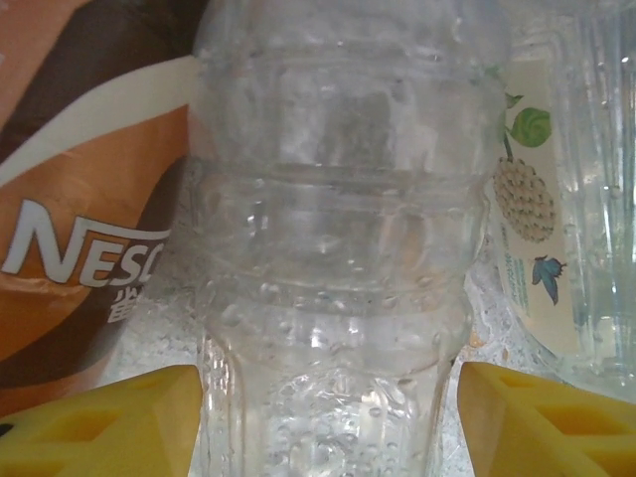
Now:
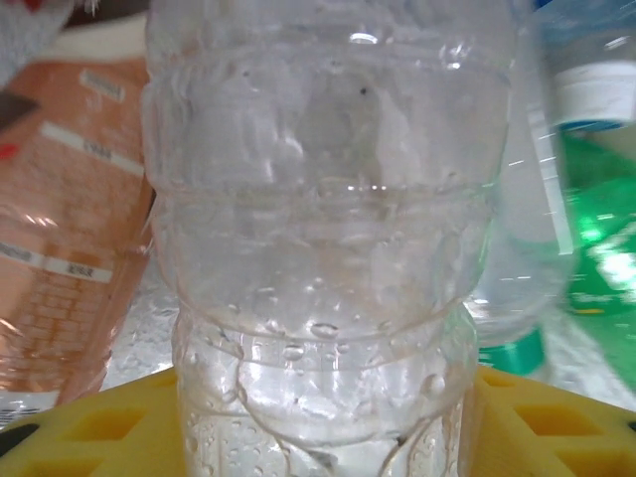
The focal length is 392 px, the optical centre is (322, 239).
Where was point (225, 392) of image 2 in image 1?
moved
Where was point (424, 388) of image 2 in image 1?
moved
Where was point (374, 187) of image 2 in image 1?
moved
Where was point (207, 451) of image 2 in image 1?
moved
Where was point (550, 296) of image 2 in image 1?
out of view
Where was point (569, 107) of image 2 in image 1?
out of view
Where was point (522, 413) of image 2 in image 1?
on the gripper
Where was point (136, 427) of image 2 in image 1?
on the gripper
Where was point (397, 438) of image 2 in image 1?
moved
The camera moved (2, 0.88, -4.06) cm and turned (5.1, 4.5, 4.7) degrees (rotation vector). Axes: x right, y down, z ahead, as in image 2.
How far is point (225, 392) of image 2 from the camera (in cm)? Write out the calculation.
In image 1: it moved, so can't triangulate
Depth: about 6.5 cm
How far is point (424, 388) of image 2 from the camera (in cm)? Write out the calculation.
In image 1: it moved, so can't triangulate
Depth: about 6.8 cm
